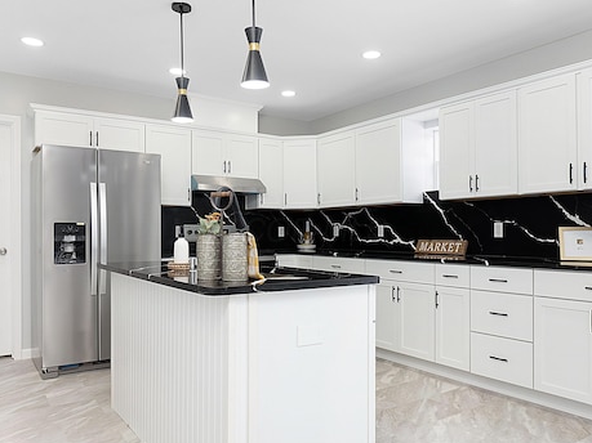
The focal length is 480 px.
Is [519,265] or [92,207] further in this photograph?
[92,207]

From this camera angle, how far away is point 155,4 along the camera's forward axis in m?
3.14

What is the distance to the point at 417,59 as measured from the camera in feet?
13.5

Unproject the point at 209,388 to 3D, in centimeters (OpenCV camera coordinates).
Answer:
(-35, 68, 194)

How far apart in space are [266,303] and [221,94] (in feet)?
12.1

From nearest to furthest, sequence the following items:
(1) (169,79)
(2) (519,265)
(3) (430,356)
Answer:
(2) (519,265)
(3) (430,356)
(1) (169,79)

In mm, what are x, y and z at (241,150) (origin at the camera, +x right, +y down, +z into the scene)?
(-600, -794, 5347)

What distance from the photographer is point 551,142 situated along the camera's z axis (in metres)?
3.36

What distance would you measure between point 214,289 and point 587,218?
2.97m

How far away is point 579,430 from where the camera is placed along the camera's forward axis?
108 inches

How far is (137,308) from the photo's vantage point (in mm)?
2754

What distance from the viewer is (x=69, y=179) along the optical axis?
4.05 m

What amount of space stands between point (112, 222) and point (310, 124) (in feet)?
10.3

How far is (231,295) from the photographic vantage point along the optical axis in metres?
1.82

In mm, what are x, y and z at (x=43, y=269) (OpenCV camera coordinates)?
(-2080, 400, 3973)

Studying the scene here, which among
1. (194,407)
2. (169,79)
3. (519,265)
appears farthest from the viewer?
(169,79)

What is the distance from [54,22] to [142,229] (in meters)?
1.78

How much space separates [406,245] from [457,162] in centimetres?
116

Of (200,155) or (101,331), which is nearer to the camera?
(101,331)

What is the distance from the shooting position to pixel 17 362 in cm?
435

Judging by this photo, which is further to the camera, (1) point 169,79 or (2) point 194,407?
(1) point 169,79

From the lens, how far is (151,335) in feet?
8.37

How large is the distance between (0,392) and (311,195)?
3523 millimetres
